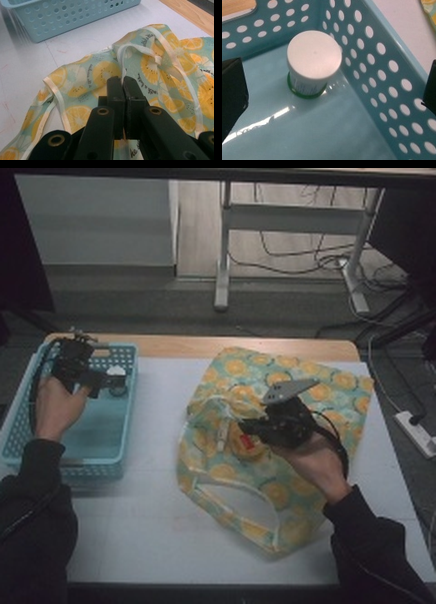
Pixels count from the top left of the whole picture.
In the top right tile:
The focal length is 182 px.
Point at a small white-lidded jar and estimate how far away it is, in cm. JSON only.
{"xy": [313, 63], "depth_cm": 12.9}
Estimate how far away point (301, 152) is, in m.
0.160
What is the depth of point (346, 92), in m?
0.185
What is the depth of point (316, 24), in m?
0.193
